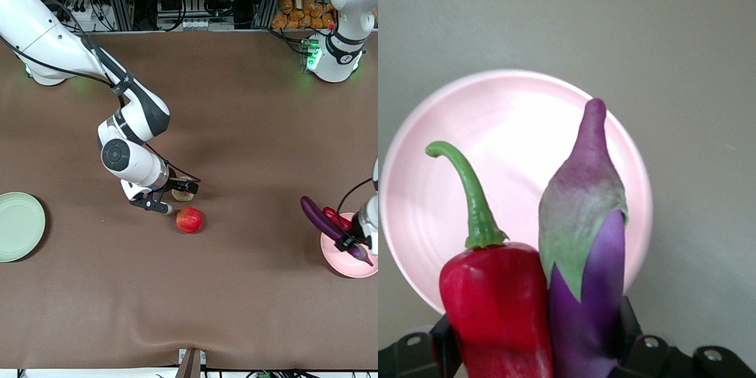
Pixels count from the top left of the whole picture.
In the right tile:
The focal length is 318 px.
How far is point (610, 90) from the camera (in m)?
0.25
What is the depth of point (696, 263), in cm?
26.3
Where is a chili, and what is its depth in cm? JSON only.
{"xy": [496, 310], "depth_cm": 11.7}
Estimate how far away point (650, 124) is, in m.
0.25
